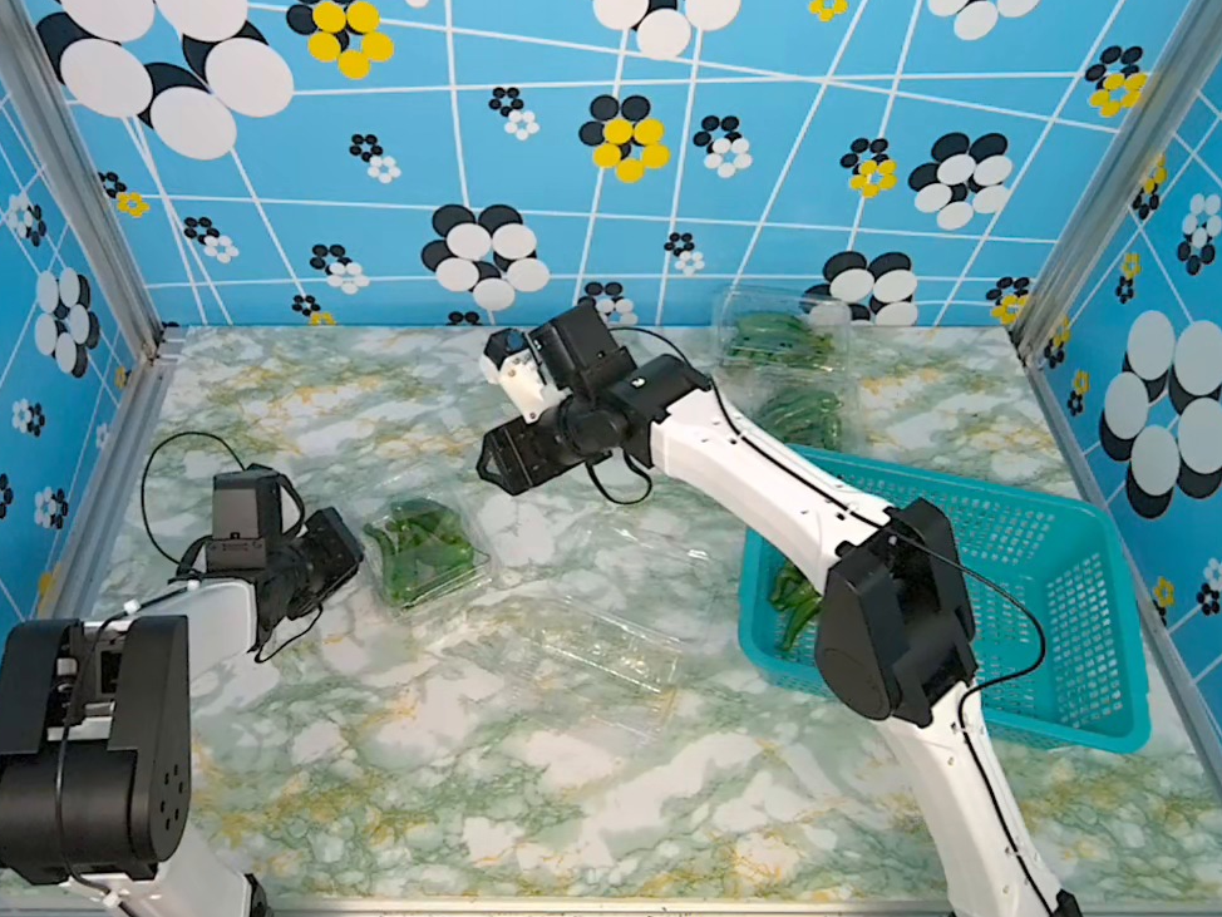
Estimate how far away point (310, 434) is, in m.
1.128
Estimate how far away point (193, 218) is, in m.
1.134
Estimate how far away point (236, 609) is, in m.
0.674
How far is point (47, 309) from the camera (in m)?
1.037
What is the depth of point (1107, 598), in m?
0.880
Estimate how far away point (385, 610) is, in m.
0.912
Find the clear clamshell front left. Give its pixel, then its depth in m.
(651, 665), 0.928 m
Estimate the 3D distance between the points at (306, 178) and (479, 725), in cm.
65.2
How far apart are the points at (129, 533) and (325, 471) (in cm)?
22.6
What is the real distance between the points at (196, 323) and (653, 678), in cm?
76.5
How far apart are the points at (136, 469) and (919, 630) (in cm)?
89.0
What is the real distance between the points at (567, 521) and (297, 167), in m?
0.516
